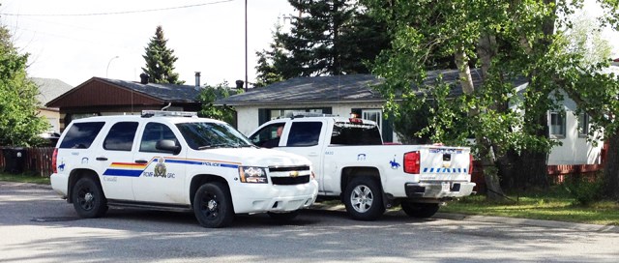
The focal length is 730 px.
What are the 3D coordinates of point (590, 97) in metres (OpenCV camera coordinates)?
(5.55, -0.68, 14.43)

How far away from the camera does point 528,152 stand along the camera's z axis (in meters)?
18.9

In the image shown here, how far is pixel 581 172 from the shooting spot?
2297 centimetres

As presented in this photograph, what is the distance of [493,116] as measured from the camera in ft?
48.4

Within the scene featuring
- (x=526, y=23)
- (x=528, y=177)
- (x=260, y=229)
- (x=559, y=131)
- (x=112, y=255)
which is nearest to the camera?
(x=112, y=255)

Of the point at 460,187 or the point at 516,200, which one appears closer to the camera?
the point at 460,187

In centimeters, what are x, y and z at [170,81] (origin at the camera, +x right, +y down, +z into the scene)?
(-1278, -459, 6731)

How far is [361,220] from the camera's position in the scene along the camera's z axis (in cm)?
1329

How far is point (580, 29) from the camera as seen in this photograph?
202ft

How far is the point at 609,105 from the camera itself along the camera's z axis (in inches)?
564

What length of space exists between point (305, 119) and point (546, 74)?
490cm

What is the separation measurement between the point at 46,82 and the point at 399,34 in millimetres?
64035

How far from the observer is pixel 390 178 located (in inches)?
502

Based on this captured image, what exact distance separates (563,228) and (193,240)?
6.39m

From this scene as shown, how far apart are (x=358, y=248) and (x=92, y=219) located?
18.3 ft

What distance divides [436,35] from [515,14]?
159cm

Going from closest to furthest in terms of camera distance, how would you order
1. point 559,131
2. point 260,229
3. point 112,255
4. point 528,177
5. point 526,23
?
1. point 112,255
2. point 260,229
3. point 526,23
4. point 528,177
5. point 559,131

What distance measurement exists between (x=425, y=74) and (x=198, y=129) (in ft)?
15.5

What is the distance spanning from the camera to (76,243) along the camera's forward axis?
1020cm

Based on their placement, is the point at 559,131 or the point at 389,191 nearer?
the point at 389,191

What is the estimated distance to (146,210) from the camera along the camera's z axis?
48.6 feet

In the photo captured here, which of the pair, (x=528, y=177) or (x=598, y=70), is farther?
(x=528, y=177)

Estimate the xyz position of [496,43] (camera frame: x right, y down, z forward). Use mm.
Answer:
(4224, -1997, 16500)
